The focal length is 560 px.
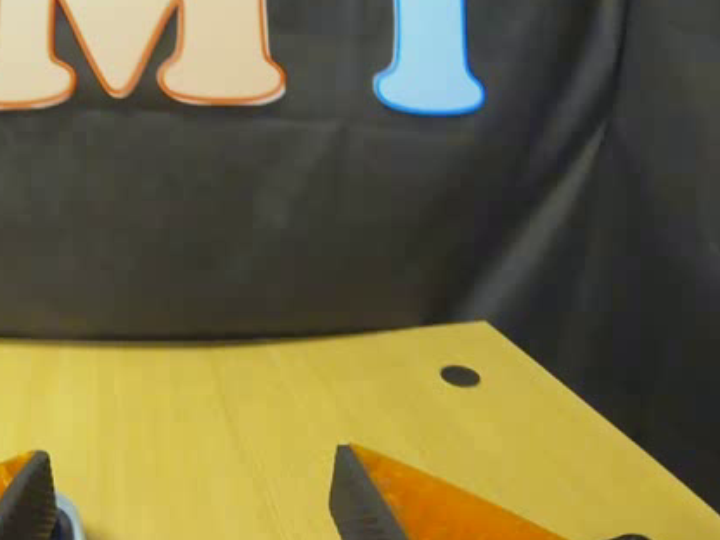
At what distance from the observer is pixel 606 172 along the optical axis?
0.81 m

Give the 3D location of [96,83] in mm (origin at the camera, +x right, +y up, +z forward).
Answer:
(-260, 216, 485)

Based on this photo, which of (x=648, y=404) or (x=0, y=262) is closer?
(x=0, y=262)

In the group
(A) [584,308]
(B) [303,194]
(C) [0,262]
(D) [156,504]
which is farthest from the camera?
(A) [584,308]

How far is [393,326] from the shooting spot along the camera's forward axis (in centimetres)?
80.3

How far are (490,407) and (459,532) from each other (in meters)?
0.55

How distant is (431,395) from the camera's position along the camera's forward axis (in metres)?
0.64

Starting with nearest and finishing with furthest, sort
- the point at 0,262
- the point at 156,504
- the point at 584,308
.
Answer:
the point at 156,504 < the point at 0,262 < the point at 584,308

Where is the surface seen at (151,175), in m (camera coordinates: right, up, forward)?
(-0.223, 0.116, 0.559)

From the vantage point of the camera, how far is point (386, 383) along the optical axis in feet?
2.13

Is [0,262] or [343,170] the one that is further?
[343,170]

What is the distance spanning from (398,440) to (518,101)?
1.756 feet

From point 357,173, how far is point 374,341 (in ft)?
0.83

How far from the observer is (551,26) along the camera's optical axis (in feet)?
2.39

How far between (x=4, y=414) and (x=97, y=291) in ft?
0.68

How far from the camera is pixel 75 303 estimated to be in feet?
1.94

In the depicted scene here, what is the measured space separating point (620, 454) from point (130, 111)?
2.267ft

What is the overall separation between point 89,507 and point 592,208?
0.80m

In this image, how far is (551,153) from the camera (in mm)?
786

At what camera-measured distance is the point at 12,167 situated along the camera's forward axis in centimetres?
48.5

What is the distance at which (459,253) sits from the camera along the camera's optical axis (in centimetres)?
81.8

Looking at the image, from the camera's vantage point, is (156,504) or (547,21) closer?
(156,504)

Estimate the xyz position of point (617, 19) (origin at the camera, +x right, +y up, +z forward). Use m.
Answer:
(0.448, 0.422, 0.743)
